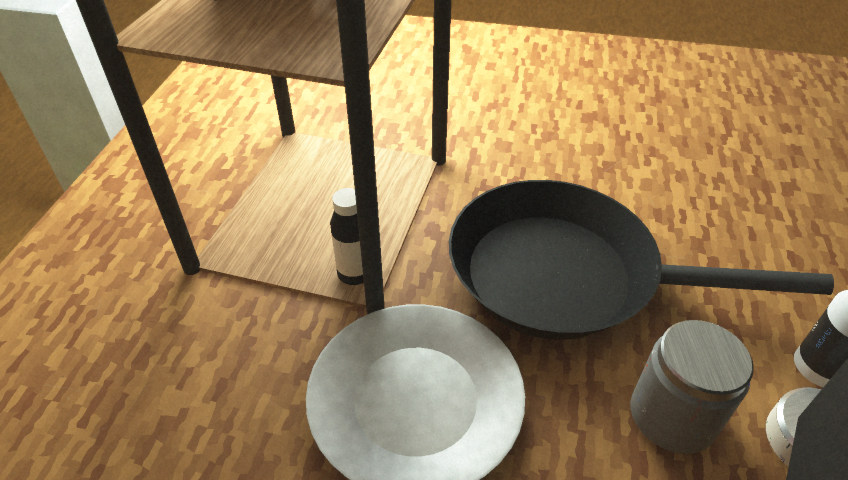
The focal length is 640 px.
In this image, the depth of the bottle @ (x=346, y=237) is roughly sixty-eight centimetres.
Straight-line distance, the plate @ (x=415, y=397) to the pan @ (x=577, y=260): twenty-seven centimetres.
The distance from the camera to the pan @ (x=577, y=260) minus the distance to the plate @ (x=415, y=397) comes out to thirteen centimetres.
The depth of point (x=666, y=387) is fifty-five centimetres.
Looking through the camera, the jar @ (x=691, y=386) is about fifty-three centimetres away.
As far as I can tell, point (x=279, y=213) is eighty-two centimetres from the camera.
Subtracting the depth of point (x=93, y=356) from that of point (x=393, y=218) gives fourteen centimetres.
